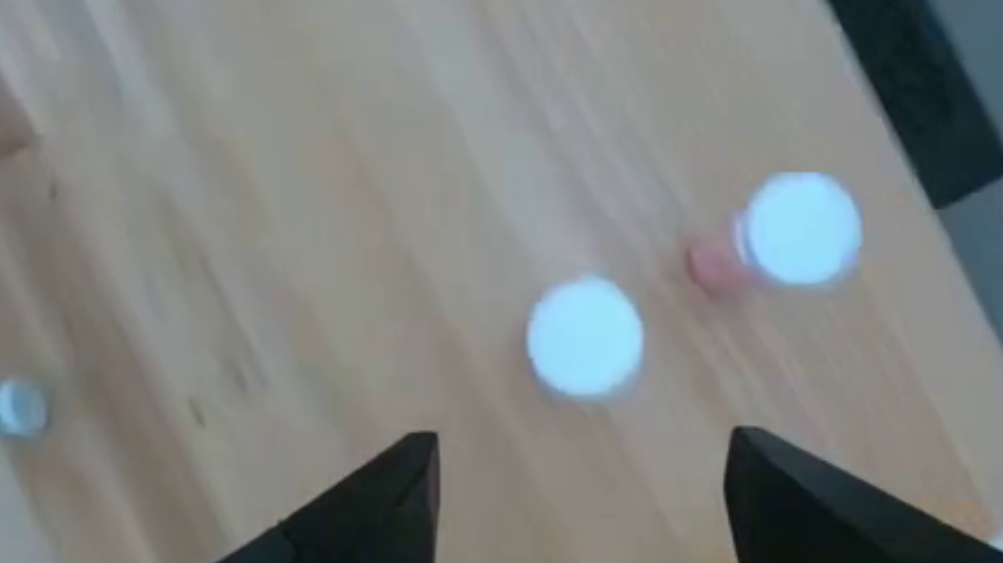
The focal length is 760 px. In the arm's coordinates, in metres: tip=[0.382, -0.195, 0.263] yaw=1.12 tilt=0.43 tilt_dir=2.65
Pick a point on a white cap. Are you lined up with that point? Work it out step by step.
White cap: pixel (585, 333)
Spot straight below the gripper: (541, 424)
Error right in the picture ≈ 0.007 m
Error up in the picture ≈ 0.023 m
Picture right, in the arm's axes = (cos(yaw), sin(yaw)) = (cos(1.12), sin(1.12)) = (0.436, 0.900)
Picture up, in the arm's axes = (-sin(yaw), cos(yaw)) = (-0.900, 0.436)
Move = error right · picture right + error up · picture up = 0.007 · (0.436, 0.900) + 0.023 · (-0.900, 0.436) = (-0.018, 0.016) m
New position = tip + move = (0.382, -0.195) + (-0.018, 0.016) = (0.364, -0.179) m
Distance to move = √((-0.018)² + 0.016²) = 0.024 m
Lined up (within 0.02 m)? 0.024 ≥ 0.02, so no
